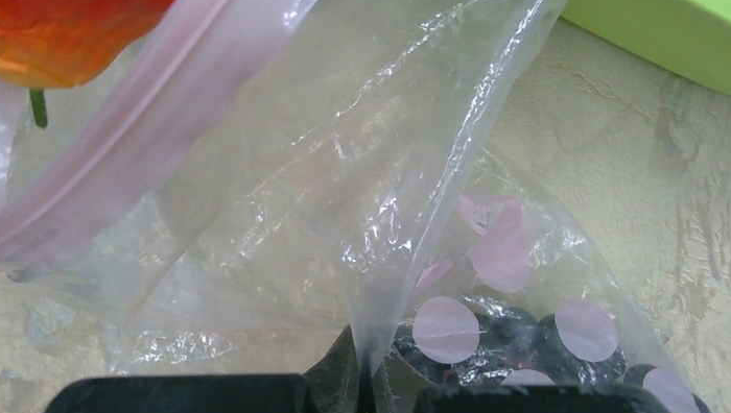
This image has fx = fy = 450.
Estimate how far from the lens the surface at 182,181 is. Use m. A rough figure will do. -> Depth: 0.20 m.
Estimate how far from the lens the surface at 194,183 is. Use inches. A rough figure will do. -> Maybe 8 in.
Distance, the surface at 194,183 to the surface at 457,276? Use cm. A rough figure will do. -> I'd say 12 cm.
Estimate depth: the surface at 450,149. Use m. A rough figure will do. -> Maybe 0.21 m.
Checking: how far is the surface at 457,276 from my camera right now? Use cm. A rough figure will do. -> The depth is 19 cm.
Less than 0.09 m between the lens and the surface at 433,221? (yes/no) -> No.
